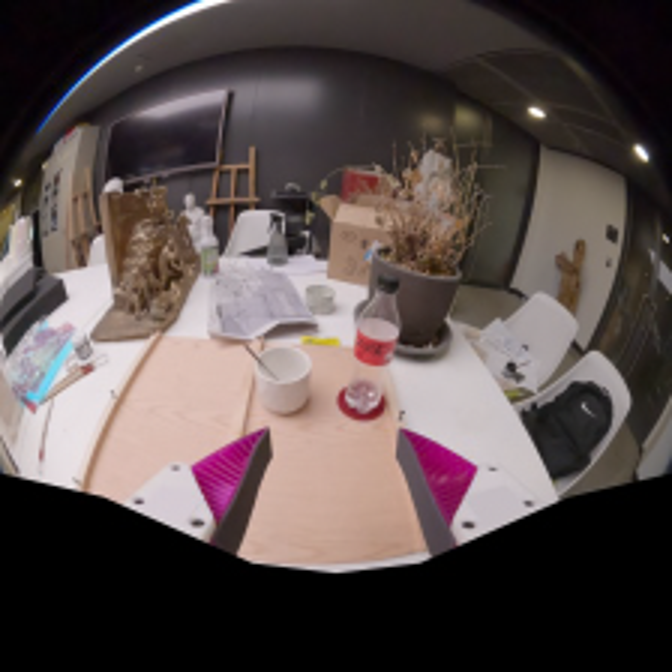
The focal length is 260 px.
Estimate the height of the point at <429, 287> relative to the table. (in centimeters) 17.7 centimeters
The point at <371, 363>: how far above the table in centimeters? 13.0 centimeters
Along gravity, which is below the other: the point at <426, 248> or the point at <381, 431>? The point at <381, 431>
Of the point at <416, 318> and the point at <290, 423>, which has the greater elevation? The point at <416, 318>
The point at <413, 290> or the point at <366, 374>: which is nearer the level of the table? The point at <366, 374>
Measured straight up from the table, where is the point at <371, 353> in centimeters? 14.9 centimeters
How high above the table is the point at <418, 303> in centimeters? 13.7 centimeters
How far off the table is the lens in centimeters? 36.1 centimeters
